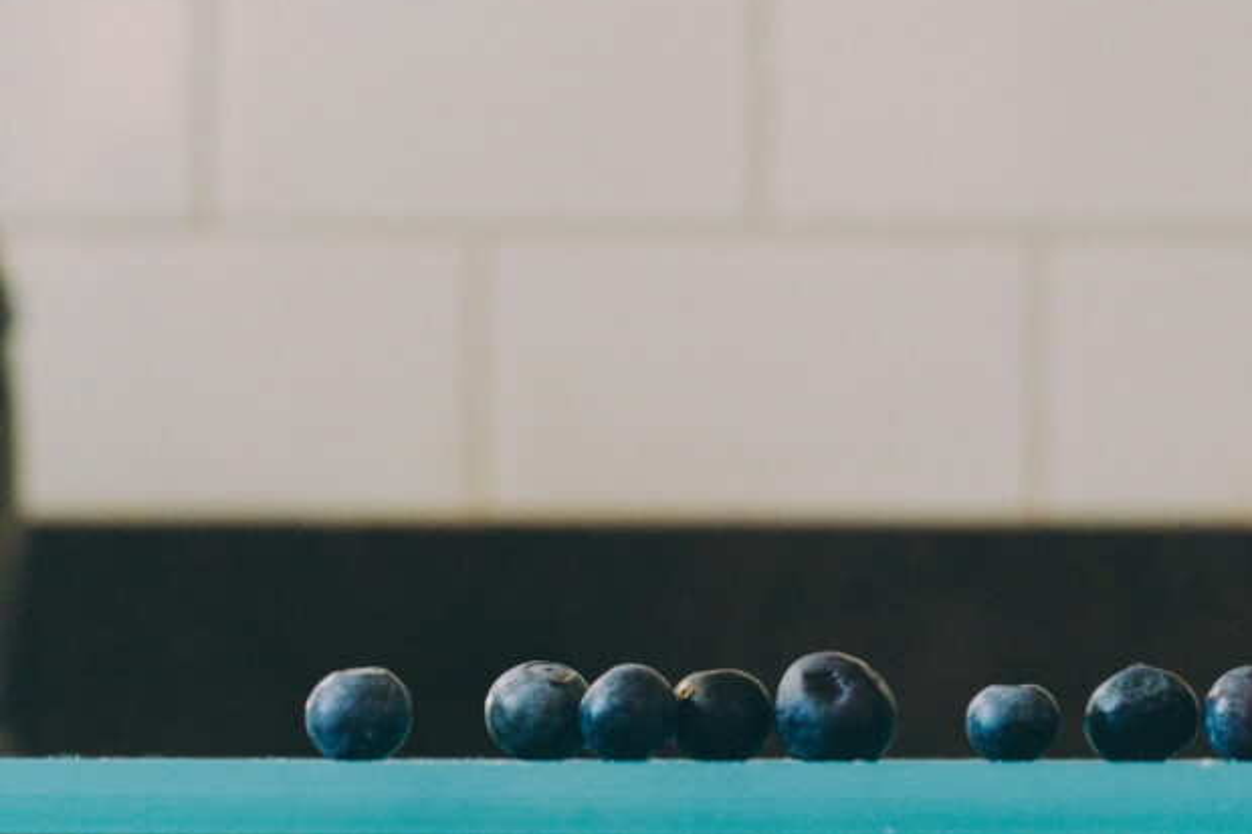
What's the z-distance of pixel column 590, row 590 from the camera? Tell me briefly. Along the camera's viewing axis, pixel column 590, row 590 is 72.3cm out.
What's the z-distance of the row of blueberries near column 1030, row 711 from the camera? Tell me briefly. Along the camera's viewing axis, the row of blueberries near column 1030, row 711 is 43.1cm out.
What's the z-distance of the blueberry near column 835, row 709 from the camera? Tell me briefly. Along the camera's viewing axis, the blueberry near column 835, row 709 is 41.7cm out.
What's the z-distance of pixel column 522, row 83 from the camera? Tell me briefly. Along the camera's viewing axis, pixel column 522, row 83 is 74.0cm out.
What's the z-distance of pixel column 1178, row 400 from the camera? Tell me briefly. Along the camera's viewing axis, pixel column 1178, row 400 is 72.9cm out.
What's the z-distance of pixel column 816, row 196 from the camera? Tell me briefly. Along the camera's viewing axis, pixel column 816, row 196 is 73.8cm out.
